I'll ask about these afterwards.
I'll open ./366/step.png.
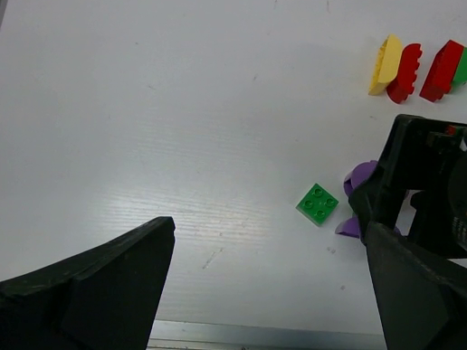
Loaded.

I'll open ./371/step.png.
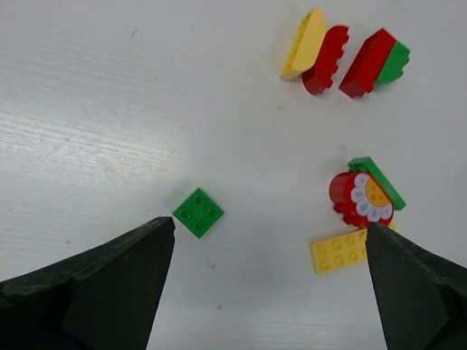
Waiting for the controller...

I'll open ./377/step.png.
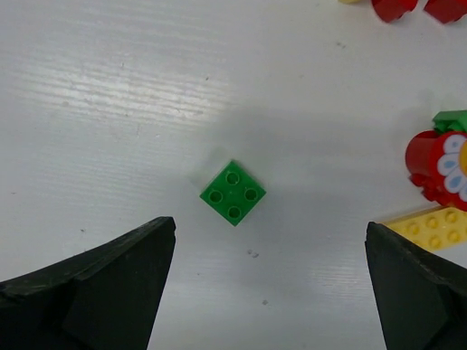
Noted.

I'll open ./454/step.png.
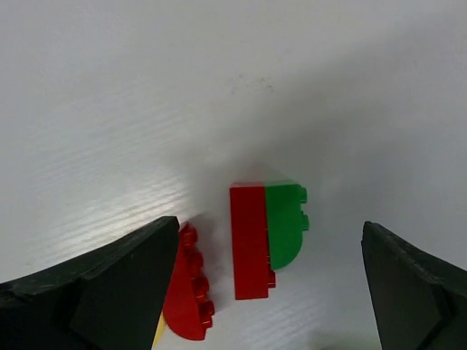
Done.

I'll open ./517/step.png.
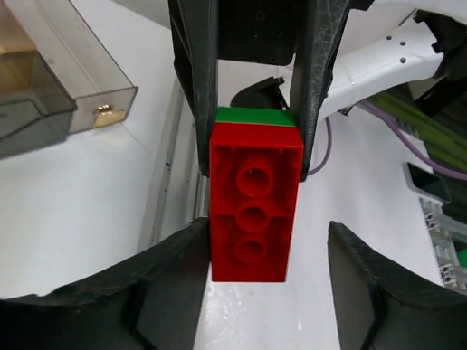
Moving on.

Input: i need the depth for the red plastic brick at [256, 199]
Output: 5.1 inches
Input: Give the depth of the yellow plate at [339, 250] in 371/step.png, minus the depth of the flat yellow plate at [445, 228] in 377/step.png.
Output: 3.1 inches
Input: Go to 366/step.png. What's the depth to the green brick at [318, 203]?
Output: 14.5 inches
